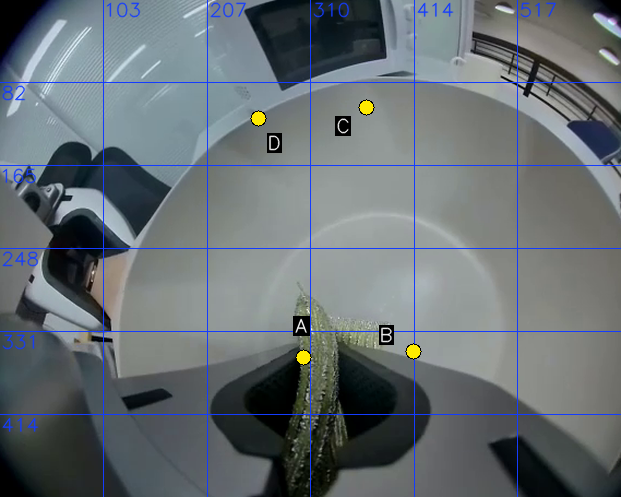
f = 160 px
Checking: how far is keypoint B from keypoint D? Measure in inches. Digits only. 8
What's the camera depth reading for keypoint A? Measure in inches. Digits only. 3
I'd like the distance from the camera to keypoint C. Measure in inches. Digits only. 4
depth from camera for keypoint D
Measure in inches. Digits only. 4
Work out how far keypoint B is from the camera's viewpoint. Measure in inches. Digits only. 4
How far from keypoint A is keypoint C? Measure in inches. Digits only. 7
